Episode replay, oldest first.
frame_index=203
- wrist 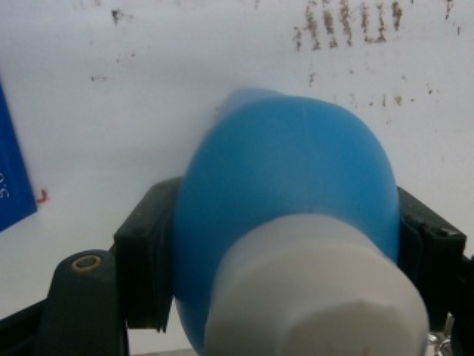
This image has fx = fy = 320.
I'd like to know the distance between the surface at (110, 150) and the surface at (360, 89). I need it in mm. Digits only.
179
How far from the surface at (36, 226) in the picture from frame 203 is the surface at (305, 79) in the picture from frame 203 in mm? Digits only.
222
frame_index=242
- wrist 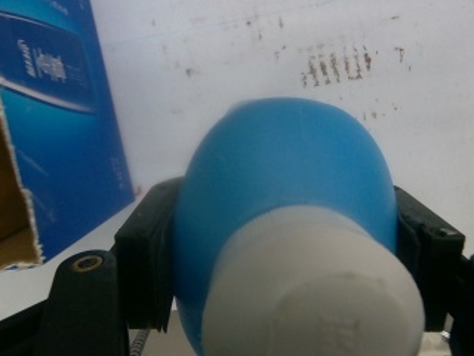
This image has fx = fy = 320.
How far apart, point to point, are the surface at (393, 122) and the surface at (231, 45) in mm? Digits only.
185
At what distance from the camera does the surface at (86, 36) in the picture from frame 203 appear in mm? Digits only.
207
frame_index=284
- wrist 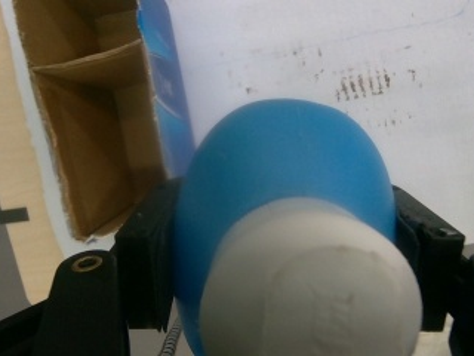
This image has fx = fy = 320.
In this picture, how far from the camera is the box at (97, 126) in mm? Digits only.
364
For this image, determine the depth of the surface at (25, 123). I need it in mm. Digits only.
455
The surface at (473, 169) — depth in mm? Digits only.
424
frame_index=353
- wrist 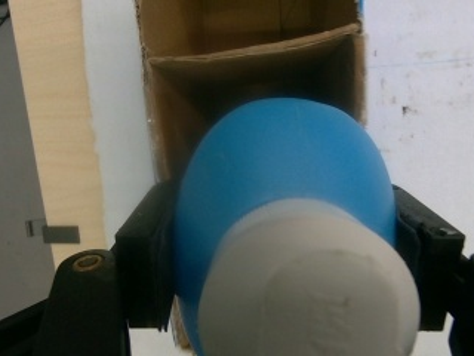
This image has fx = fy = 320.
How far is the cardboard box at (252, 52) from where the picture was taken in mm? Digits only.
144
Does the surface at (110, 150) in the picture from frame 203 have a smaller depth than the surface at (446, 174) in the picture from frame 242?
Yep.
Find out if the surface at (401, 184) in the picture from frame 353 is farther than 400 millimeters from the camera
Nope.
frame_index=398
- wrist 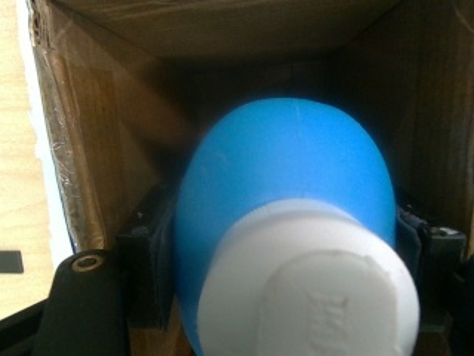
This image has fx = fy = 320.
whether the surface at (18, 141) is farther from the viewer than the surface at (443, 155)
Yep.
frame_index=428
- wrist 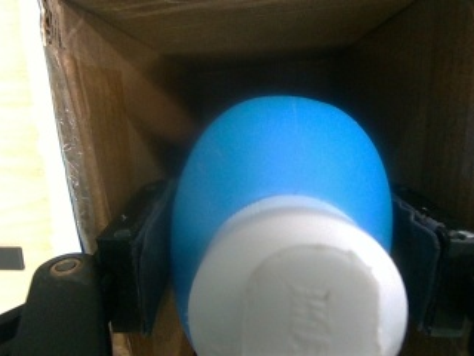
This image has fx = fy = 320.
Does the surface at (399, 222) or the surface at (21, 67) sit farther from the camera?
surface at (21, 67)
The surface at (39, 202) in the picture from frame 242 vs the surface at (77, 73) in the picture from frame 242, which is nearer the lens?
surface at (39, 202) in the picture from frame 242
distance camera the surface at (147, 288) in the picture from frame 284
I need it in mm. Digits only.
71
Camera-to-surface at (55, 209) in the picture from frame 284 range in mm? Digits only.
466
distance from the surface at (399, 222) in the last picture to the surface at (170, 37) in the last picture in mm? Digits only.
81
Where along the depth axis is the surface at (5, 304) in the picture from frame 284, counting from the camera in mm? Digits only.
1191
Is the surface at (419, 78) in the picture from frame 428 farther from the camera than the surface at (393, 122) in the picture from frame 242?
Nope.
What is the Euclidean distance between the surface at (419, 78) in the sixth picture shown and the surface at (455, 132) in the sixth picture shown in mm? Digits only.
17
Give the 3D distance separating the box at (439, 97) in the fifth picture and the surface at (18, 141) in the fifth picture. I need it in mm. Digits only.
296
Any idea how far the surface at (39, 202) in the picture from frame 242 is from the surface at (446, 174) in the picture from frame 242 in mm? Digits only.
376
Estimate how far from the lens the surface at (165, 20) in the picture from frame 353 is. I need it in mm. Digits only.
178
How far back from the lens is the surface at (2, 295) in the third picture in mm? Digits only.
1186
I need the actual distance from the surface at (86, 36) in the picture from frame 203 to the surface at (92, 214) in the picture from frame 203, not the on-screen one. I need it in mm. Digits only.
122
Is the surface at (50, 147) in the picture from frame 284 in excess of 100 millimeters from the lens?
Yep.
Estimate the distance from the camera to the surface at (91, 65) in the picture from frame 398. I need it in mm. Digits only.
85
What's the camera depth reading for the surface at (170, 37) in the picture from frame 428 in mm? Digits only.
96
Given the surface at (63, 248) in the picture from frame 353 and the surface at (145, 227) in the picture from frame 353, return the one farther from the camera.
surface at (63, 248) in the picture from frame 353
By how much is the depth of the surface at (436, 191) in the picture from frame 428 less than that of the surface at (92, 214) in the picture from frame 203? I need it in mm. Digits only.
160
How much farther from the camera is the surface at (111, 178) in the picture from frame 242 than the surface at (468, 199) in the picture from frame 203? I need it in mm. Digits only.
61
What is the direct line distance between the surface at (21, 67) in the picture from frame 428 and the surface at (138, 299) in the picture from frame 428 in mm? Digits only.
261
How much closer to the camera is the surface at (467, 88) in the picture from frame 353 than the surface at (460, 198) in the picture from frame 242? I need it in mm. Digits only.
61
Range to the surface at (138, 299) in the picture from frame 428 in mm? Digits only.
67
